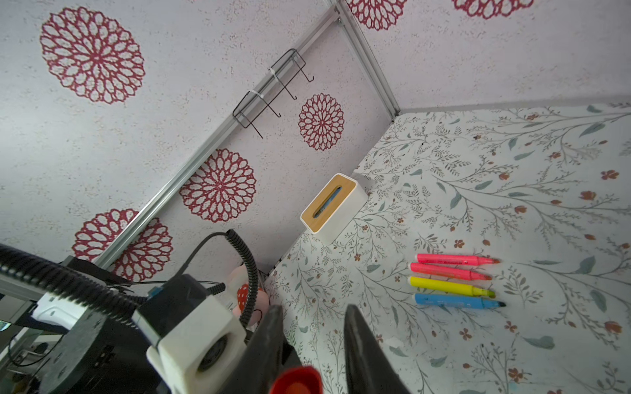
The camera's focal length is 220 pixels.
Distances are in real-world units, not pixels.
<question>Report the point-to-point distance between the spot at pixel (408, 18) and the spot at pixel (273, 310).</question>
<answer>69.3 centimeters.</answer>
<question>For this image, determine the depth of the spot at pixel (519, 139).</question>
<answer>43.5 centimeters.</answer>
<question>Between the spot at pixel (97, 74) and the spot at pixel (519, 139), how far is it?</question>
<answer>89.0 centimeters.</answer>
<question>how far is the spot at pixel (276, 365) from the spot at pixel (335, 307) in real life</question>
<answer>43.5 centimeters.</answer>
